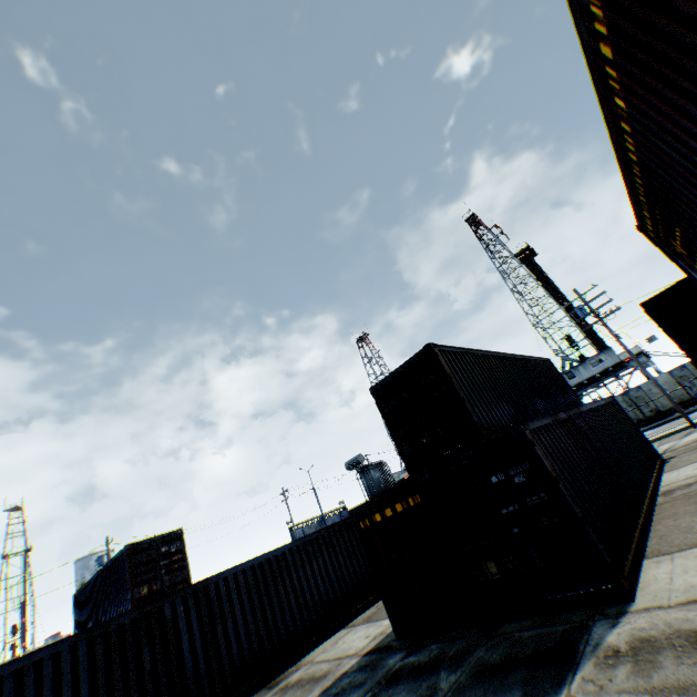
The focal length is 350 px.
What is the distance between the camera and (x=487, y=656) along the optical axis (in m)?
5.85

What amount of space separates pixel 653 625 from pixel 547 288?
49411 mm

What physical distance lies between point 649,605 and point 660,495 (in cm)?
662

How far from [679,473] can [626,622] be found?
9.28 m

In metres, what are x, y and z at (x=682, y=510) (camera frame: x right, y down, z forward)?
(7.70, 3.74, 8.27)

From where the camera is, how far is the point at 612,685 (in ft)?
13.2

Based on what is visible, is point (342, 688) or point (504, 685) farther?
point (342, 688)

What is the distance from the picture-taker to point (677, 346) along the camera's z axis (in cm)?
1650

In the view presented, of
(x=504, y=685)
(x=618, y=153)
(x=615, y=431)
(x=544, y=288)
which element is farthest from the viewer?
(x=544, y=288)

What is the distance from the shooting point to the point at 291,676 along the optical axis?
9.28 m

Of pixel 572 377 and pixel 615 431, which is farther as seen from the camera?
pixel 572 377

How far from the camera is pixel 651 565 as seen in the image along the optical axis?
6342 mm

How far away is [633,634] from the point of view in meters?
4.72

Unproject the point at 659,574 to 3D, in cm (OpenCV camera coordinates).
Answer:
(513, 373, 591)

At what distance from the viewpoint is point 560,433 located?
8192 millimetres

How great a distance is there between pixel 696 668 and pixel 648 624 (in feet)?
3.86

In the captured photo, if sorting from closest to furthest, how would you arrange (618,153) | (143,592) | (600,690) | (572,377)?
(600,690)
(618,153)
(143,592)
(572,377)

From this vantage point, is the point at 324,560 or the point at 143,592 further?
the point at 143,592

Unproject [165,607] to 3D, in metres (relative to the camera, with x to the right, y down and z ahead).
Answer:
(-4.74, 6.71, 9.20)

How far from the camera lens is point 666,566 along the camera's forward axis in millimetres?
6060

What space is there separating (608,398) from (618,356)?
29.9m

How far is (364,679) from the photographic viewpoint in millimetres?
7107

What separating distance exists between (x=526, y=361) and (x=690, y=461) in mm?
6182
